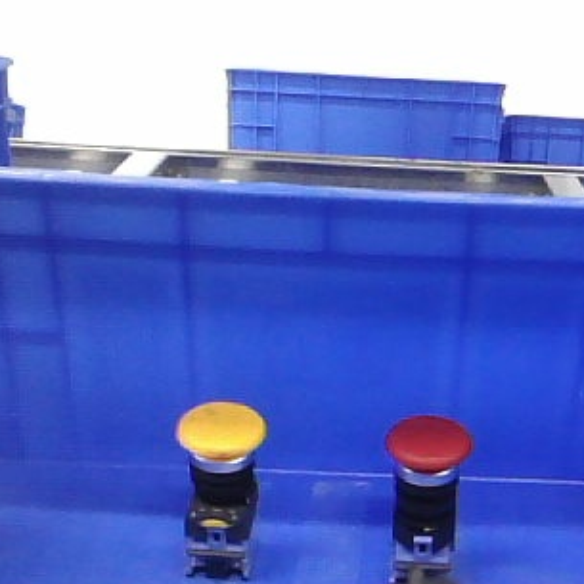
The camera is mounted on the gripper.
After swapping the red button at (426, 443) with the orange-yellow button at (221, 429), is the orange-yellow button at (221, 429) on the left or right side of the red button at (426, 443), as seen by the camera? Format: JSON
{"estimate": "right"}

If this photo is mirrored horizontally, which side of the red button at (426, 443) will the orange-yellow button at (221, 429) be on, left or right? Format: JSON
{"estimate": "right"}

